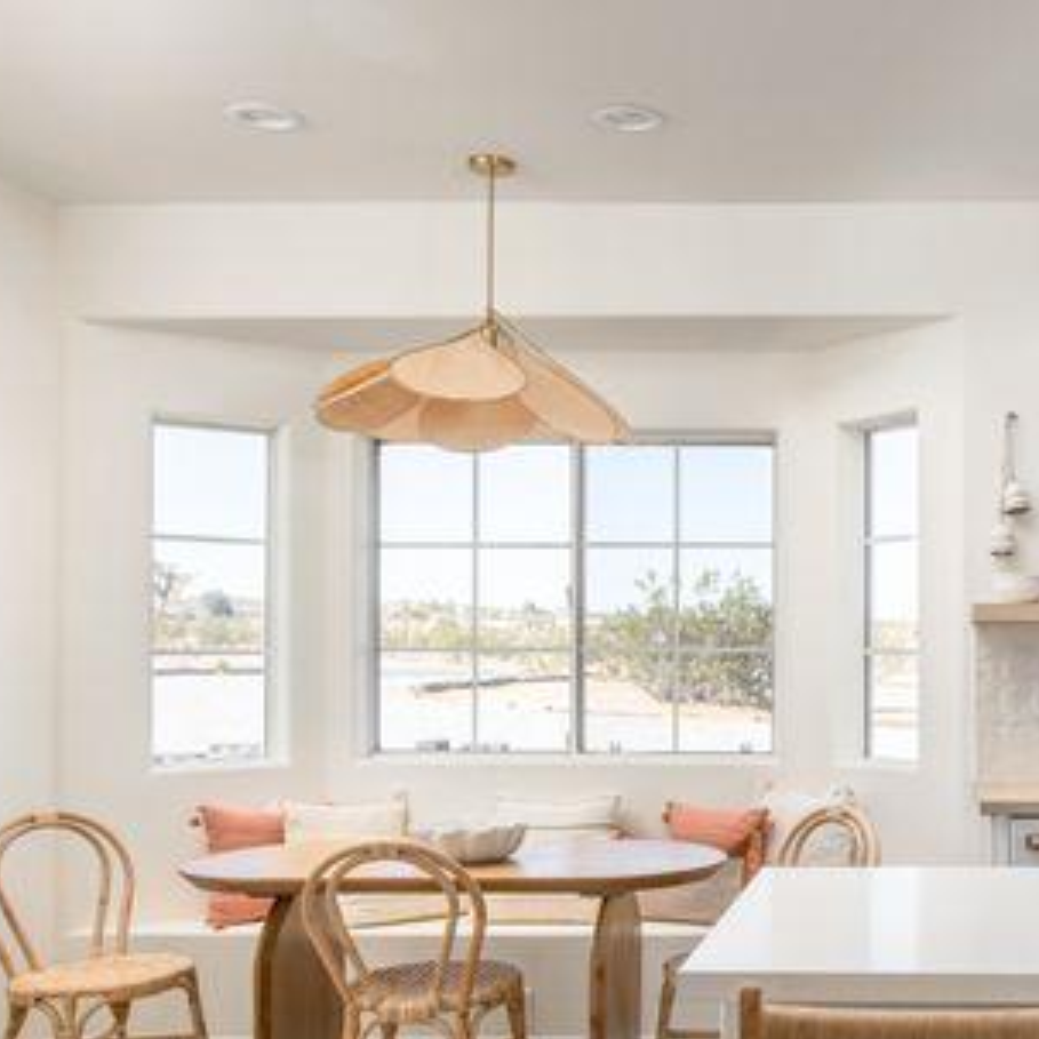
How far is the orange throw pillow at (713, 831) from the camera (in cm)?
498.8
